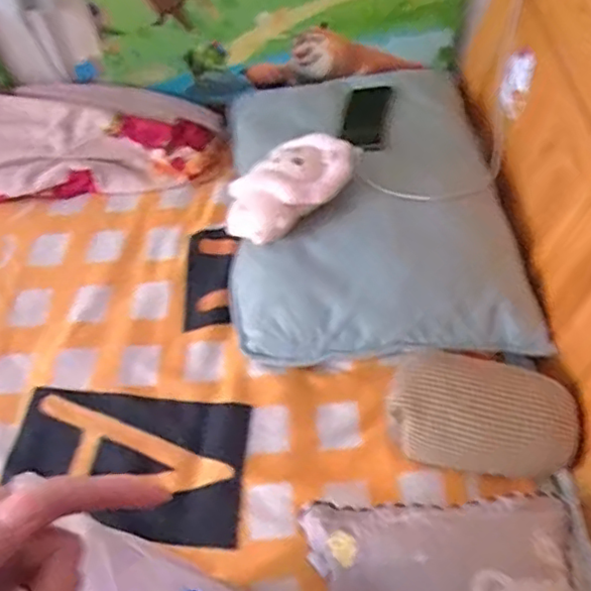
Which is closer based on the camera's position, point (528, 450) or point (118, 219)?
point (528, 450)

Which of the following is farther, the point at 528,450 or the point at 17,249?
the point at 17,249

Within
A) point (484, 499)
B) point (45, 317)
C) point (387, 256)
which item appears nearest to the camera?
point (484, 499)

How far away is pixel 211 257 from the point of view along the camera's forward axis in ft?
3.211

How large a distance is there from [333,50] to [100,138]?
1.447 feet

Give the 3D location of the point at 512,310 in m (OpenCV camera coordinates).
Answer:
(0.285, 0.019, 0.809)

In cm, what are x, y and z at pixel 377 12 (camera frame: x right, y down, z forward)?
(14.1, -48.5, 107.0)

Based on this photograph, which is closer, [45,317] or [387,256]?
[387,256]

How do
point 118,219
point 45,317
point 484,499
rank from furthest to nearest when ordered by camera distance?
1. point 118,219
2. point 45,317
3. point 484,499

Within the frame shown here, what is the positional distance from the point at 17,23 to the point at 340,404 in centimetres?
85.0

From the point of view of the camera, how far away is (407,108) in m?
1.035

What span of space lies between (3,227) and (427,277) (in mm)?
710

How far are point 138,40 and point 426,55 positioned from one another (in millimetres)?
507

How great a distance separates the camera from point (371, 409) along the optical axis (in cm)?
82.6

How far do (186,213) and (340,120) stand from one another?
0.304 meters

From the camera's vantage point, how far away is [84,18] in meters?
1.094

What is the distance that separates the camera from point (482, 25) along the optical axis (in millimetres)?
1045

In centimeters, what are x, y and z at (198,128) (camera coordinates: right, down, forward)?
(-17.4, -29.9, 112.3)

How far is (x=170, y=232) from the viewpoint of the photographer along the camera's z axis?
1.008 meters

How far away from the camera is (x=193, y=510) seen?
778mm

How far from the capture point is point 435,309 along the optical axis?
79.7 cm

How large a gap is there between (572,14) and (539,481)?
0.581m

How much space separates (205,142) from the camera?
3.720 ft
